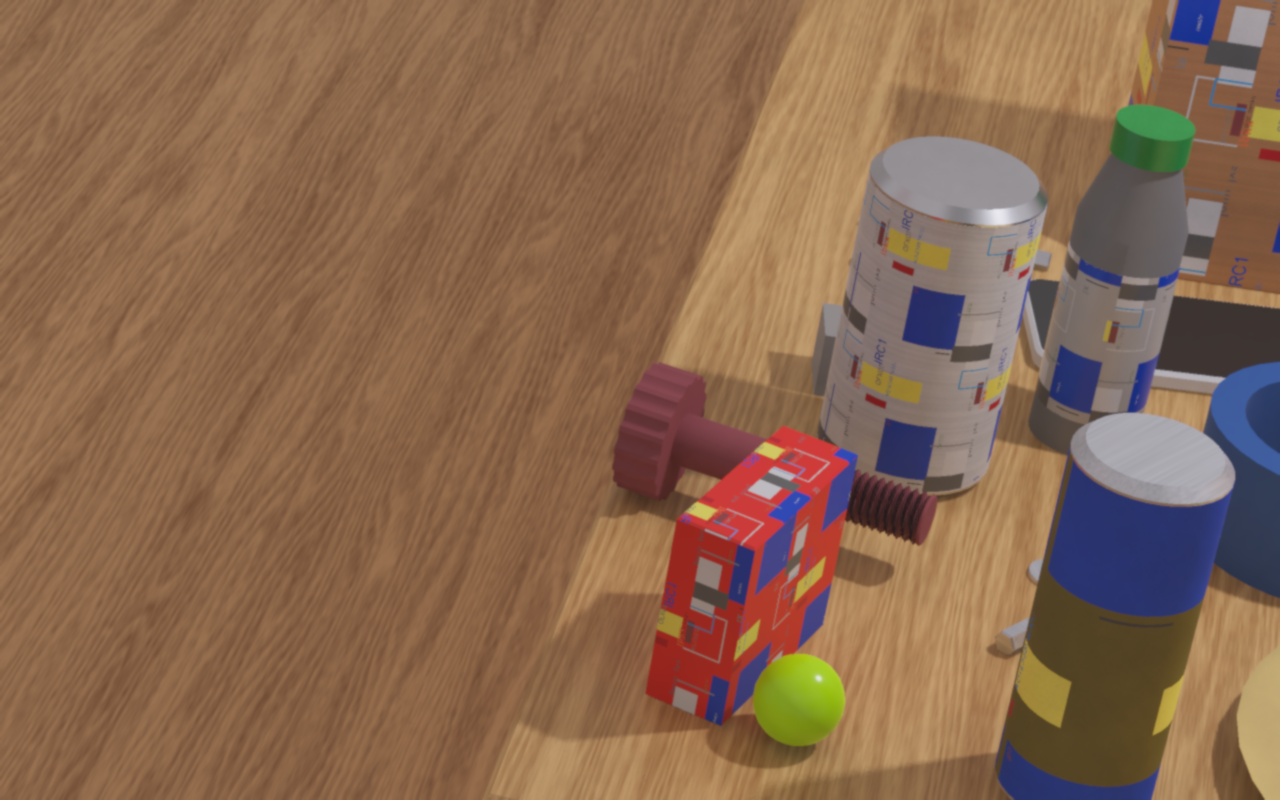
Input: is the ball at pixel 798,700 closer than 0.8 m to the camera
Output: No
Input: how far past pixel 866,330 is pixel 392,305, depth-wise
Output: It's 1.4 m deeper.
Input: distance the bottle at pixel 1116,279 and the ball at pixel 798,700
Output: Best guess: 0.3 m.
Input: So how far is pixel 308,710 from the can at pixel 932,311?
Output: My estimate is 1.1 m.
